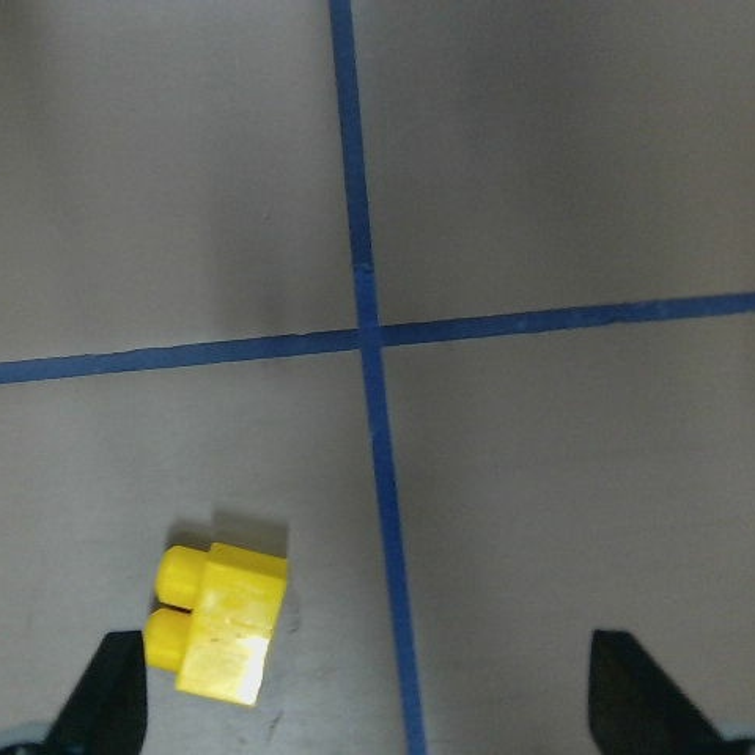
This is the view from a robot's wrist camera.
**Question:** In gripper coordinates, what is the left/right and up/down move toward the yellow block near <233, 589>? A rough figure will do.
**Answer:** left by 5cm and down by 5cm

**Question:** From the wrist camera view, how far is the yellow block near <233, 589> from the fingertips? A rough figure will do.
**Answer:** approx 17cm

